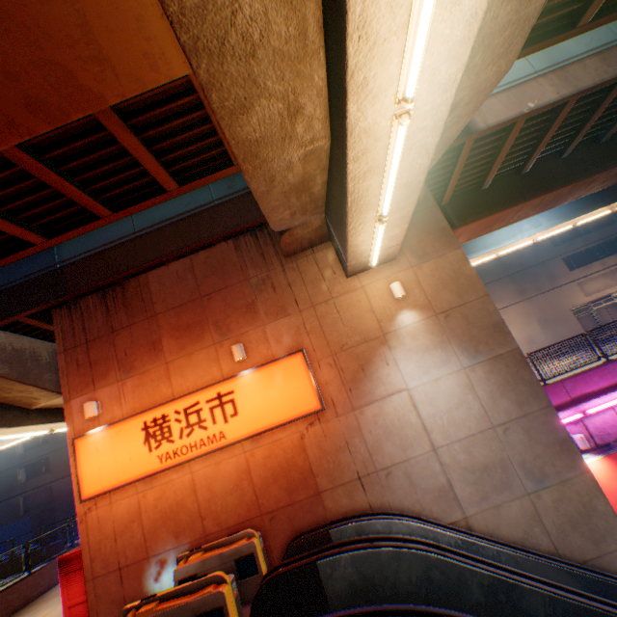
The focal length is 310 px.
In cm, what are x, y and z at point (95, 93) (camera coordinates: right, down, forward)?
(-263, -267, 382)

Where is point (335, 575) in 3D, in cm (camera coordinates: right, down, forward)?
(45, 432, 500)

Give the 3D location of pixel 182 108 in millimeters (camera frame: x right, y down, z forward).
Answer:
(-2491, -3962, 6109)

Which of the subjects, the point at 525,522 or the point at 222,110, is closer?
the point at 222,110

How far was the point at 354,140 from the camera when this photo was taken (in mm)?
4047

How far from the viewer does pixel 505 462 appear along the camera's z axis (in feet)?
23.7

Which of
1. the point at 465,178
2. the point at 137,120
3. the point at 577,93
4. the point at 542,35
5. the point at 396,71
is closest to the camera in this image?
the point at 396,71

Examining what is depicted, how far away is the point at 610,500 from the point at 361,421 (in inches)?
375

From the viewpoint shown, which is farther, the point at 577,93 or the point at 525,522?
the point at 577,93

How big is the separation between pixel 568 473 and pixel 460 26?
8.84 metres

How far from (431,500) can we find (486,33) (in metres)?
8.70

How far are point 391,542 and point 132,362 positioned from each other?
26.0 ft

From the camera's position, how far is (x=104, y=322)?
9453 mm

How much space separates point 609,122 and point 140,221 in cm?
1814

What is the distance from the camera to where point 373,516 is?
6.88 m

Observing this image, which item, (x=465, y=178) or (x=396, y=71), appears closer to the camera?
(x=396, y=71)

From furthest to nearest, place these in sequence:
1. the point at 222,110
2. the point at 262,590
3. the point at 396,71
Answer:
the point at 262,590 → the point at 222,110 → the point at 396,71

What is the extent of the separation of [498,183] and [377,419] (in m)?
11.3

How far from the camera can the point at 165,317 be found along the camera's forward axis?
364 inches

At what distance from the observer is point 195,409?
8234mm

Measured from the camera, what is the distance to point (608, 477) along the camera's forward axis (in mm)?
10289

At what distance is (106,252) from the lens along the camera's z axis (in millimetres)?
10203

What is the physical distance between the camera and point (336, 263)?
9031 millimetres
